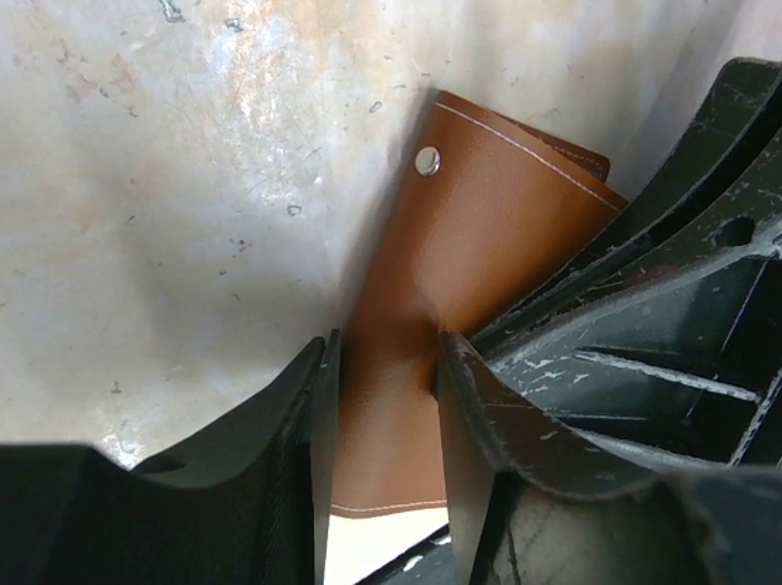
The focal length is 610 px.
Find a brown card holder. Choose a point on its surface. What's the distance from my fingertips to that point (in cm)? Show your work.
Where the fingertips would meet: pixel (386, 348), depth ≈ 14.9 cm
Brown card holder: pixel (506, 201), depth ≈ 14.9 cm
Forward = object depth − fingertip depth = 14.9 − 14.9 = 0.0 cm
Right of the fingertips ≈ 2.9 cm
Down from the fingertips ≈ -3.6 cm
Distance = √(forward² + right² + down²) = √(0.0² + 2.9² + (-3.6)²) = 4.6 cm
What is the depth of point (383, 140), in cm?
13.9
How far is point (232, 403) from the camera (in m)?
0.14
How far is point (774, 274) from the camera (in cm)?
15.1
